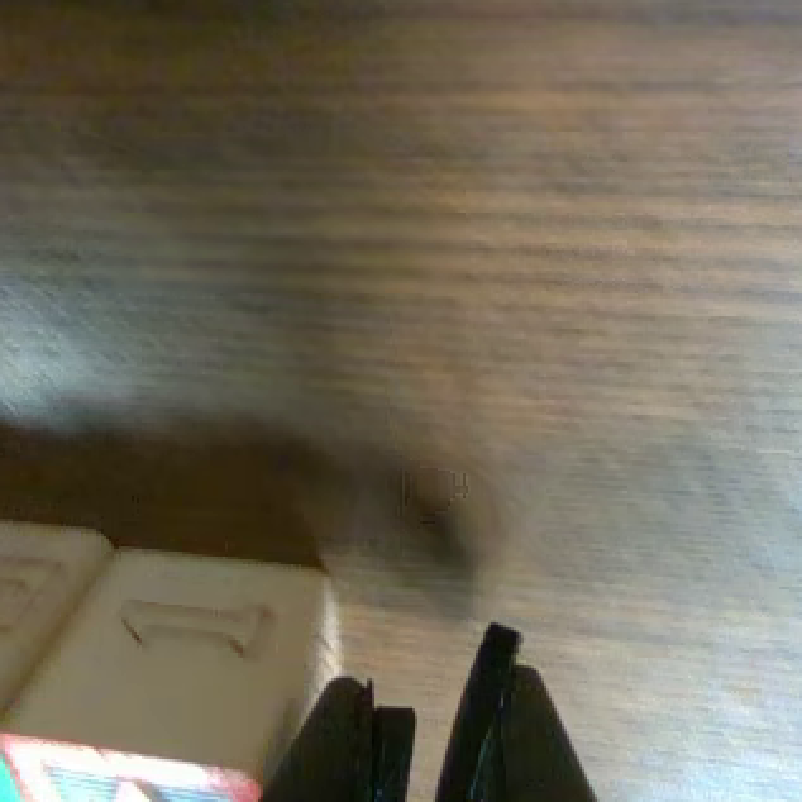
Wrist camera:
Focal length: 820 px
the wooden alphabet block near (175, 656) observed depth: 9.4cm
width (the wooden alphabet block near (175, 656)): 3.0cm
